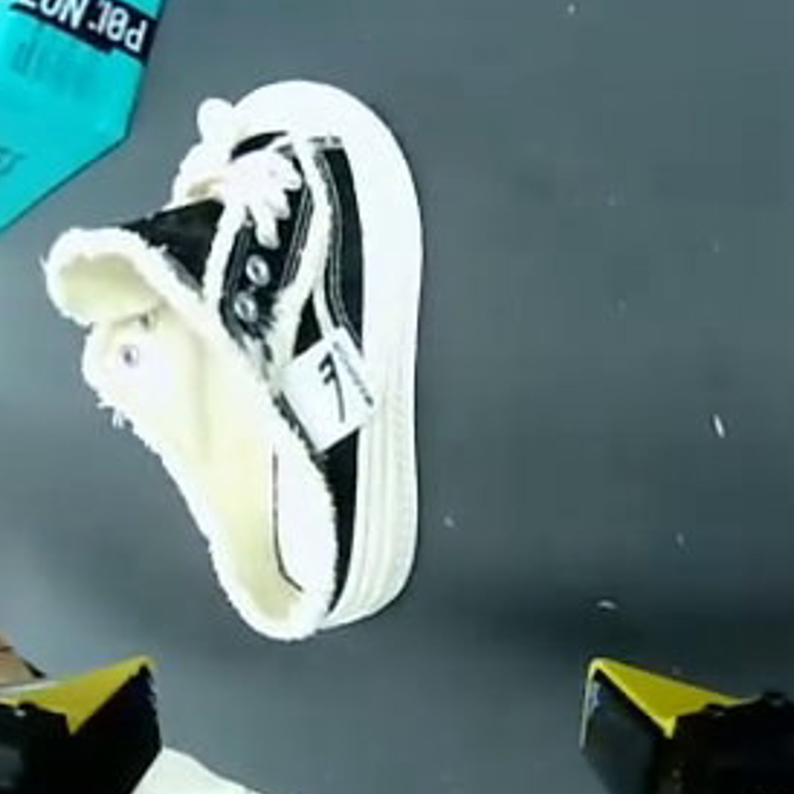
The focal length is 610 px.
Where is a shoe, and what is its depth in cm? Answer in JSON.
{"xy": [250, 311], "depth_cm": 20.2}
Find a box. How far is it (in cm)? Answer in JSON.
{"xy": [39, 88], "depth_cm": 37.6}
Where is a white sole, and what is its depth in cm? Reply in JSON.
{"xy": [308, 108], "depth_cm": 25.3}
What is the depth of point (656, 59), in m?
0.201
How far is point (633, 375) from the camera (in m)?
0.205
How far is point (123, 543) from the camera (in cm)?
38.5
